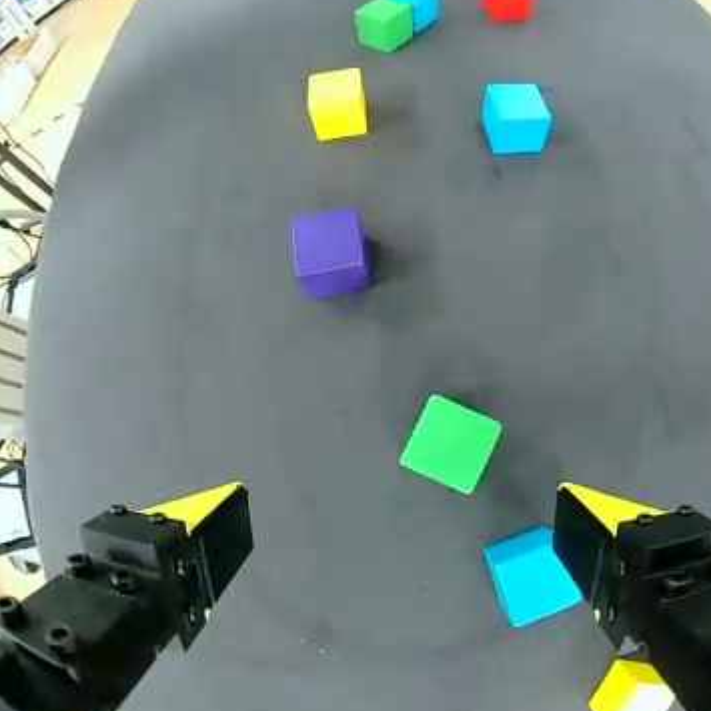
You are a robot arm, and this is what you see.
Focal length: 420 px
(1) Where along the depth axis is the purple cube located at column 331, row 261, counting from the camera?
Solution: That's 17.6 cm.
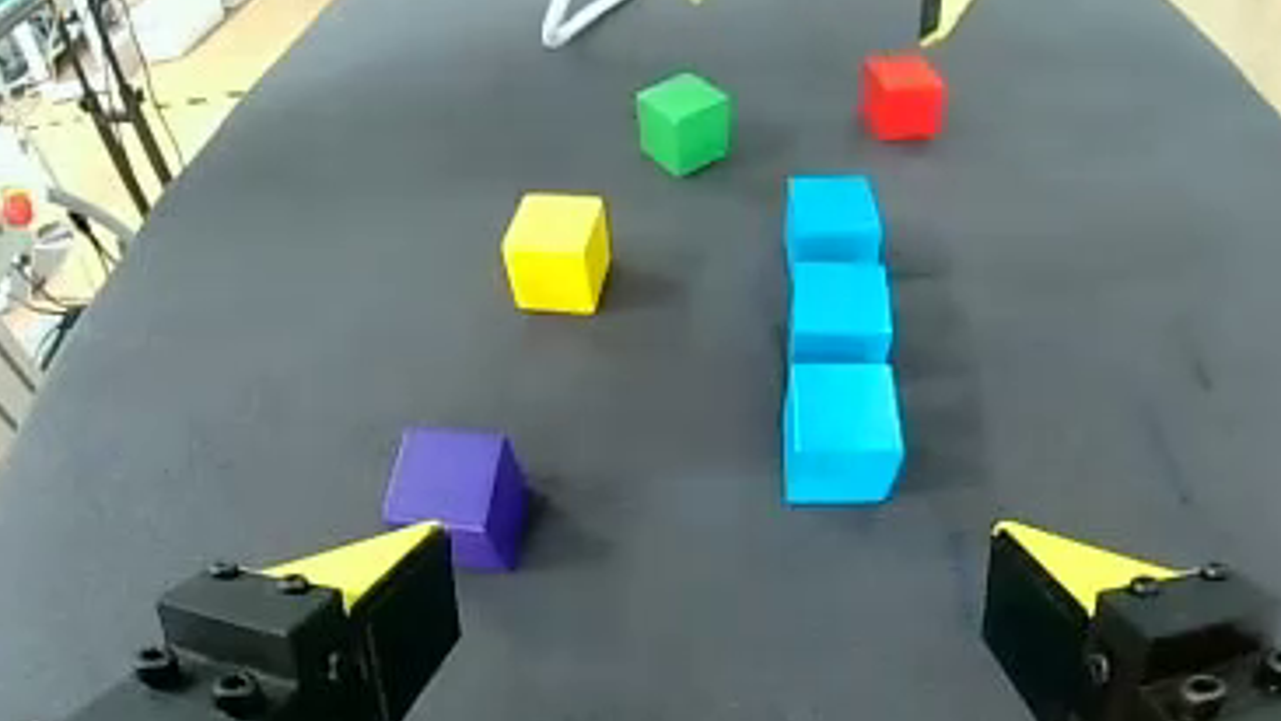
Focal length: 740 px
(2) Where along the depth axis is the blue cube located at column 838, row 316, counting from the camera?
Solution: That's 22.6 cm.
